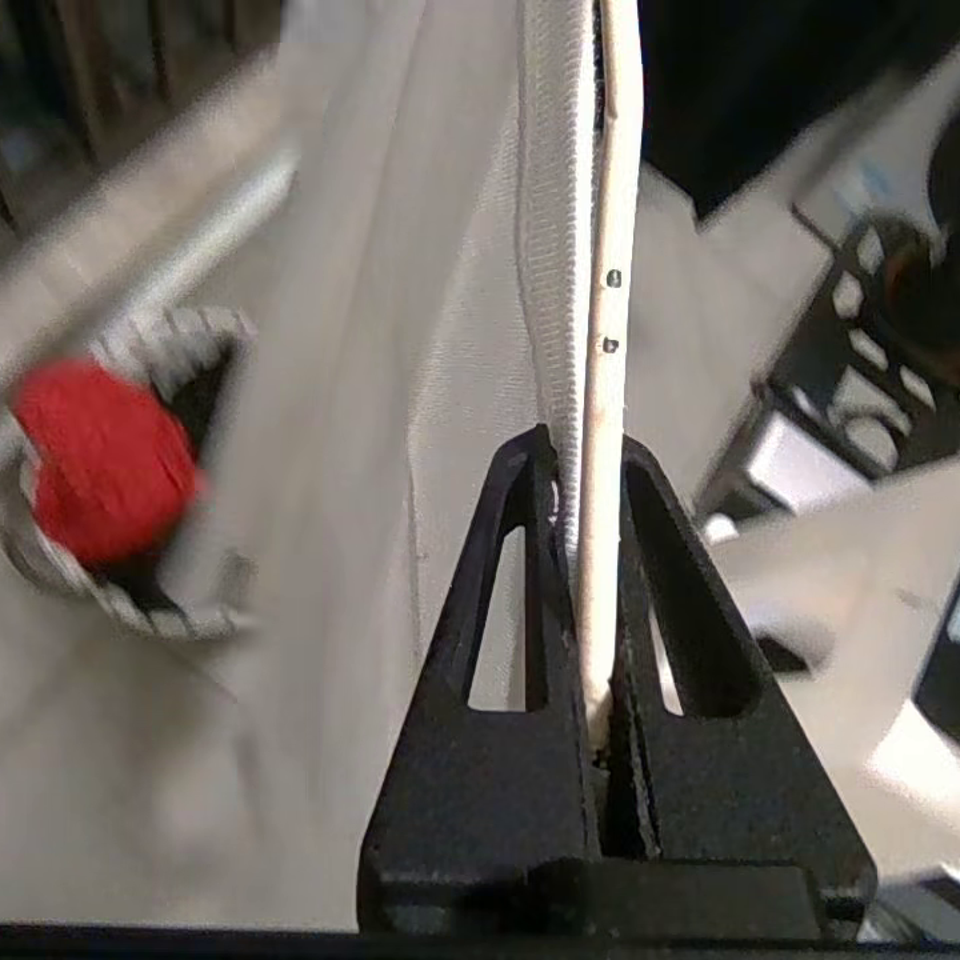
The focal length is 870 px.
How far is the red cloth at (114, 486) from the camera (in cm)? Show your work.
Physical span ≈ 21.3 cm
Edge pixels: (89, 361), (128, 556)
Span in the image = sqrt((128 - 89)^2 + (556 - 361)^2) = 199 px
Depth = focal length * physical span / span in the image = 870 * 21.3 / 199 = 93.1 cm
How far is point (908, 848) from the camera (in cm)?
30.8
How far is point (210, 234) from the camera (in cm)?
118.7
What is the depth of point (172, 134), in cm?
113.6
